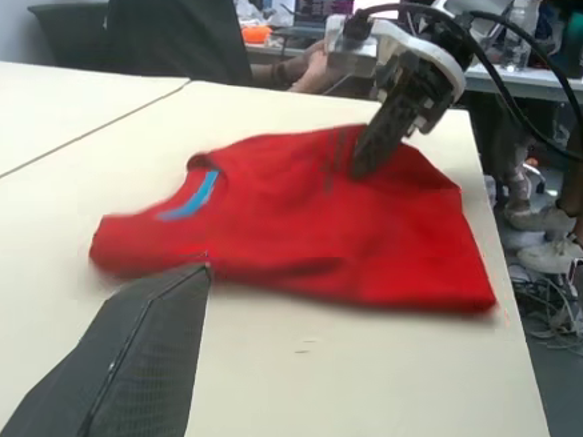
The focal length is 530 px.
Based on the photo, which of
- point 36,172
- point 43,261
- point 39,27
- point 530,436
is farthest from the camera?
point 39,27

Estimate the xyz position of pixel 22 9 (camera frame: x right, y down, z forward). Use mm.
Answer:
(-446, -346, 910)

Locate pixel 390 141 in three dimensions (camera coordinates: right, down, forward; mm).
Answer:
(74, -57, 391)

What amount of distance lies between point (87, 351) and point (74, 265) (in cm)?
25.7

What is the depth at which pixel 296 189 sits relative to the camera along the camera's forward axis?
1.218ft

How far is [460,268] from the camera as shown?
0.30 meters

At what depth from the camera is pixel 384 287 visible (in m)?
0.29

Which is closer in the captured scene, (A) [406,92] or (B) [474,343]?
(B) [474,343]

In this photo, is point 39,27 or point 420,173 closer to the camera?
point 420,173

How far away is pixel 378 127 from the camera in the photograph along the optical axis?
39.2cm

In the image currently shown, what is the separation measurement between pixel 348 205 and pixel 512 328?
139mm

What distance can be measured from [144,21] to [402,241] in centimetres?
82.5

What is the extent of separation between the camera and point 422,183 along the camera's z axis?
0.40 m

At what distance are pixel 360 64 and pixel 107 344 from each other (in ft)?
1.21

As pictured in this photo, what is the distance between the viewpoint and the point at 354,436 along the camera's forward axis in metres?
0.20

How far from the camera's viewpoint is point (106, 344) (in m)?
0.07

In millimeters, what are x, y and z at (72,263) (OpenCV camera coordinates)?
(-125, 26, 308)

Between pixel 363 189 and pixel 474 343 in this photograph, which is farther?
pixel 363 189

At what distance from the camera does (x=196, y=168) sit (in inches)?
16.25

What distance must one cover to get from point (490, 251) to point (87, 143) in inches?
14.83

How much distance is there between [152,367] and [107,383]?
11 mm

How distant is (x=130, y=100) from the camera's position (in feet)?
2.23

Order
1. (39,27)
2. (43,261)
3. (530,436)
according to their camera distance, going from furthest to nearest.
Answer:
(39,27), (43,261), (530,436)
